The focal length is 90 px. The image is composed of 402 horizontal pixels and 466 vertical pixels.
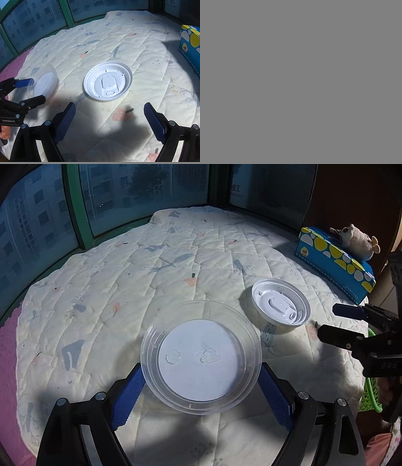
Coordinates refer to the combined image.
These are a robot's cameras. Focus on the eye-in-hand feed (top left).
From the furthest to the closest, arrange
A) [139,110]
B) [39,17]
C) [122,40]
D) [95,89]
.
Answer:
[39,17] → [122,40] → [95,89] → [139,110]

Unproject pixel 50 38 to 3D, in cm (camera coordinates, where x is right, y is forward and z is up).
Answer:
(-32.0, 50.1, 26.5)

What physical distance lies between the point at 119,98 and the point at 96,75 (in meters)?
0.077

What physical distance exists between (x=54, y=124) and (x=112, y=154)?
3.95 inches

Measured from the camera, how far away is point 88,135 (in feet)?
0.460

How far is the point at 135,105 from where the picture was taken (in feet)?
0.496

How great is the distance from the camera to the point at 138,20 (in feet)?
1.230

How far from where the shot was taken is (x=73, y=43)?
1.172ft

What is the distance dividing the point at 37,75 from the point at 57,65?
94 mm

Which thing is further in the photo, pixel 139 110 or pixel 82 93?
pixel 82 93

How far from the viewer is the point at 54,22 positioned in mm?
513

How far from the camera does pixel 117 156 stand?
108 mm

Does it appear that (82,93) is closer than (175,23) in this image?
Yes

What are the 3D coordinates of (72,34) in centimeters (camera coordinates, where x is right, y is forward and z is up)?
(-14.4, 42.8, 23.3)

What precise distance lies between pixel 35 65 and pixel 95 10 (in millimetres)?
492

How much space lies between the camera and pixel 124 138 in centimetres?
12.2

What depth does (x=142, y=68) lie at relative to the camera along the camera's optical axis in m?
0.194
